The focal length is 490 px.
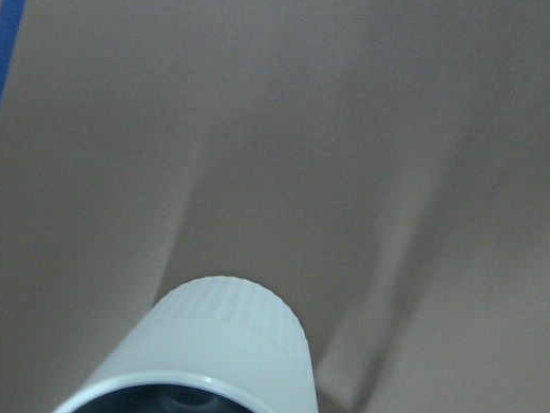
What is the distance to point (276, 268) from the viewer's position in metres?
0.214

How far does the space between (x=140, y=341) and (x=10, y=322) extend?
114 mm

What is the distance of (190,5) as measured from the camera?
19.9cm

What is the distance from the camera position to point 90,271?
0.713 ft

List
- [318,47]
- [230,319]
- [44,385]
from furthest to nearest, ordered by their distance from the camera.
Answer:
[44,385]
[318,47]
[230,319]

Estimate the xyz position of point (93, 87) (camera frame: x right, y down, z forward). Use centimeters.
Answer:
(-7.7, -5.1, 20.5)

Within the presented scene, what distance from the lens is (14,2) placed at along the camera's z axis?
0.658 ft

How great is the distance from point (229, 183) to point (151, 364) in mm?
98

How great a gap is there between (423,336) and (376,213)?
5.9cm

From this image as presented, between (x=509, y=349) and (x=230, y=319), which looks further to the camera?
(x=509, y=349)

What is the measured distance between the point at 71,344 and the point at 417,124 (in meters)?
0.183

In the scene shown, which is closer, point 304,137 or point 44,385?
point 304,137

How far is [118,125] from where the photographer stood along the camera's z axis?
20.7cm

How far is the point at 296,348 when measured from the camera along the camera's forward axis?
7.08 inches

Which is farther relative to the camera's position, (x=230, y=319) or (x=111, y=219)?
(x=111, y=219)

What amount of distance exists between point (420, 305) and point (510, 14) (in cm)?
12.4

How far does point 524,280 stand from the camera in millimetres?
211

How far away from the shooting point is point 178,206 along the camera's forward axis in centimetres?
21.2

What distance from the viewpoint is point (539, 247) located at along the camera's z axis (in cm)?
20.9

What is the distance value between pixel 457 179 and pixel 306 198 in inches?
2.47

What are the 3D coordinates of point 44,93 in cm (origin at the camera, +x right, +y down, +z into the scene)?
(-9.9, -4.8, 20.6)

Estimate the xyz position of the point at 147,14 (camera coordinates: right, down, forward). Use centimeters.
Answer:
(-5.3, -7.9, 20.0)

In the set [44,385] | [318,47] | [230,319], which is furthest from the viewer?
[44,385]
